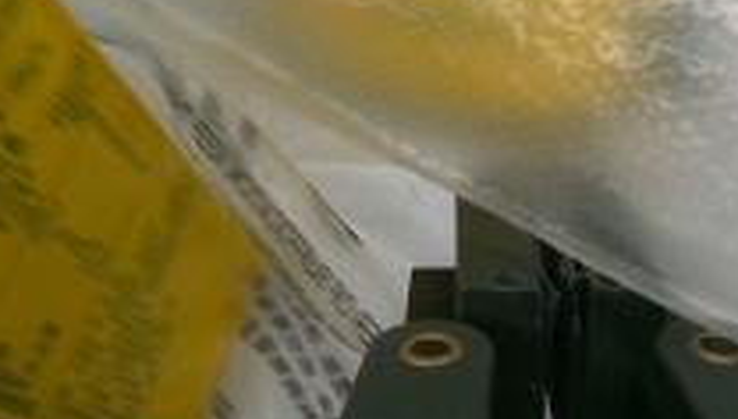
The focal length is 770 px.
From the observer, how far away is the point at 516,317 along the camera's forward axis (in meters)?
0.075

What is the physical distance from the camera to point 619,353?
73 mm

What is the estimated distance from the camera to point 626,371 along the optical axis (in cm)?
7.3

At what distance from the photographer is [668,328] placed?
7.1 cm

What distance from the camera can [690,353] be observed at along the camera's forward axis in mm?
67

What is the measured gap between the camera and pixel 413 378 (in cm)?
6.6

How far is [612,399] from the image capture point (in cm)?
7.4

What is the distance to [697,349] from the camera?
0.221 ft
